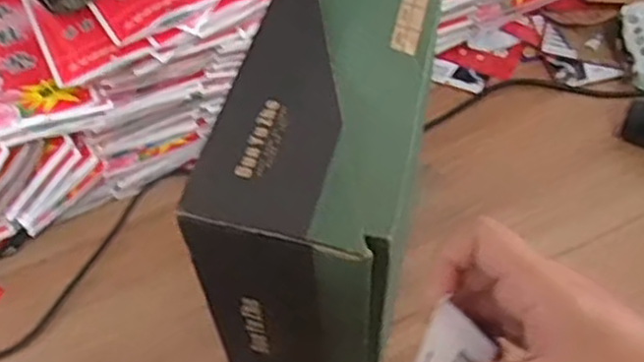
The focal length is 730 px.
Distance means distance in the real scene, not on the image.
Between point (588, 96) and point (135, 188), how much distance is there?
56.4 cm

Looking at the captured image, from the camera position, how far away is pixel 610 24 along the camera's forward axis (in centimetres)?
93.9

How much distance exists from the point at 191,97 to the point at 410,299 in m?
0.32

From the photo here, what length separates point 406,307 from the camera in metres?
0.77

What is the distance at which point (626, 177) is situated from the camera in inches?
33.95

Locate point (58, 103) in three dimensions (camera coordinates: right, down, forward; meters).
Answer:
(-0.267, -0.078, 0.726)

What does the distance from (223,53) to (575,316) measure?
52.5cm

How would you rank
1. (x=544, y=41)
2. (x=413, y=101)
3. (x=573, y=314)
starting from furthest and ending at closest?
(x=544, y=41)
(x=413, y=101)
(x=573, y=314)

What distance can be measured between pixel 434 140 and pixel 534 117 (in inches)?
5.34

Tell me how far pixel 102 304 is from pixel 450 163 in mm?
415

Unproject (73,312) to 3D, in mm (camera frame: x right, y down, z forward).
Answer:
(-263, 139, 766)

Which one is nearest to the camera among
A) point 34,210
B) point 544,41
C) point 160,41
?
point 160,41

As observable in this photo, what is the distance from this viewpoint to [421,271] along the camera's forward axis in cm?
77.6

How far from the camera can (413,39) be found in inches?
21.75

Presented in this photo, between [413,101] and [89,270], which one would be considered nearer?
[413,101]

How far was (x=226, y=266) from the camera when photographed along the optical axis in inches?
20.44

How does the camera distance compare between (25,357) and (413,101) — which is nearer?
(413,101)

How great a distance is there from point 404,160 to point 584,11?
0.58m

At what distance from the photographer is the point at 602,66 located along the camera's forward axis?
934mm

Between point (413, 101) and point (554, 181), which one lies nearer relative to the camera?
point (413, 101)

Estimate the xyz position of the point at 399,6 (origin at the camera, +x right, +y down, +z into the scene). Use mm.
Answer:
(60, -136, 570)

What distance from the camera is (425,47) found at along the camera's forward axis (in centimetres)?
55.4

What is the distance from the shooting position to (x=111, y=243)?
0.83 meters
